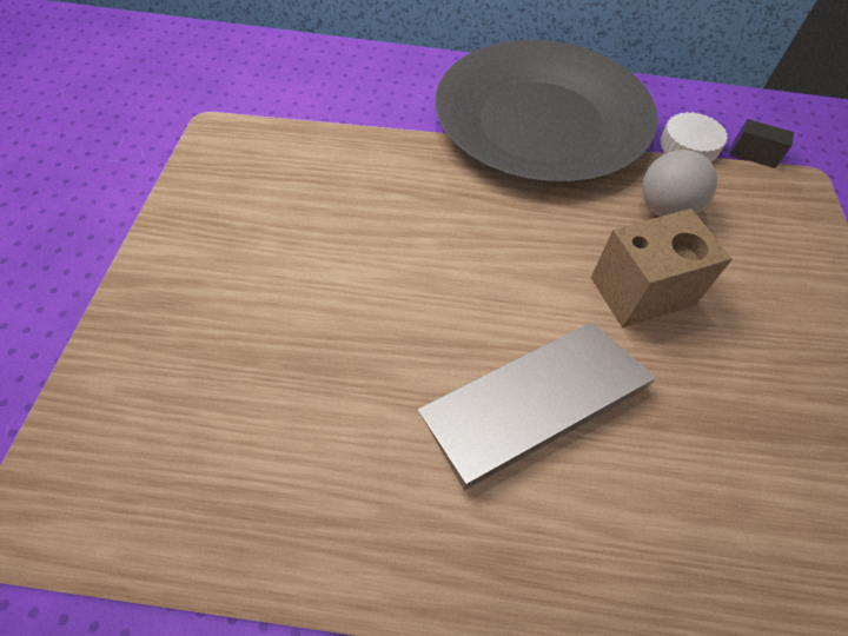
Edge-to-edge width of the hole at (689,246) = 1in
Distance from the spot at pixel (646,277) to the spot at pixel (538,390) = 4in
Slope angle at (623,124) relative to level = 25°
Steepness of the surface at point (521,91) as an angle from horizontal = 0°
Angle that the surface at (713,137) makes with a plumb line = 90°
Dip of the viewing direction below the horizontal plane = 58°
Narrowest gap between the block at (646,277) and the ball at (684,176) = 1in
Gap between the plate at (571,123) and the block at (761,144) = 3in
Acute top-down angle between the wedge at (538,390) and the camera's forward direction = 61°
